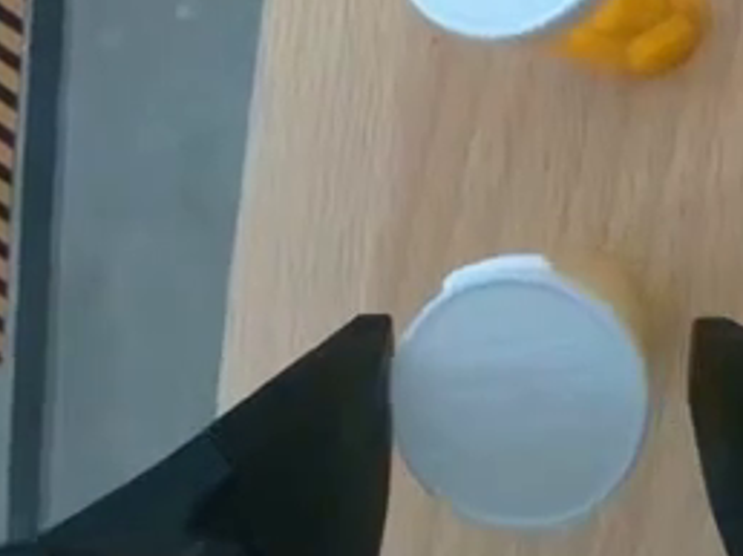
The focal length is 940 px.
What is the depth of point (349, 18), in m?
0.170
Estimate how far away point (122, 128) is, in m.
1.426
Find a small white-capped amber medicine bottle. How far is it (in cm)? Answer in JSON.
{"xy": [519, 396], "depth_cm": 9.7}
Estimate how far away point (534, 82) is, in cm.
15.6
